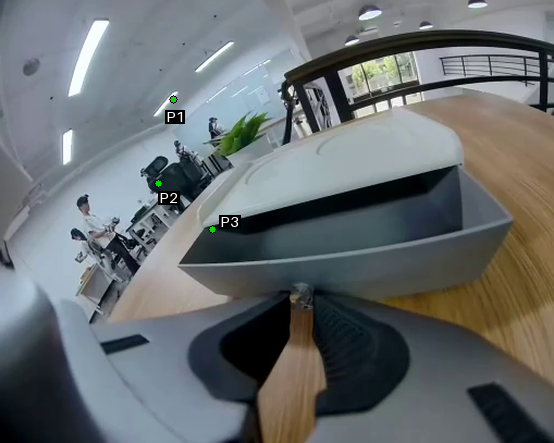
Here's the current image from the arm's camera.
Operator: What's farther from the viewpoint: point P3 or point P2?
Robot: point P2
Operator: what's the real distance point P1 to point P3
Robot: 6.27m
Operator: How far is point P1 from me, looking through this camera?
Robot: 4.03m
